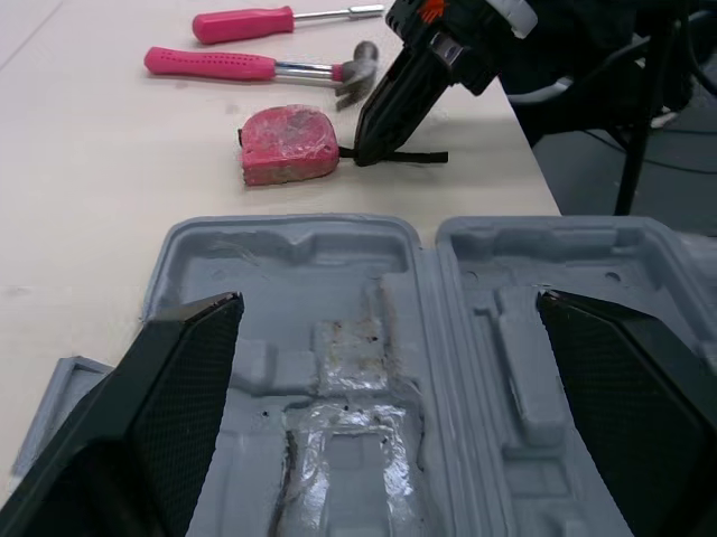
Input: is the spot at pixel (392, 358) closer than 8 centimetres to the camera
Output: no
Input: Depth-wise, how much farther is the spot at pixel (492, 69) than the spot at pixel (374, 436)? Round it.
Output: 5 centimetres behind.
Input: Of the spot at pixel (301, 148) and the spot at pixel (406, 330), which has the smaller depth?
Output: The spot at pixel (406, 330) is nearer.
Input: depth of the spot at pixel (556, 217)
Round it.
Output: 22 centimetres, roughly.
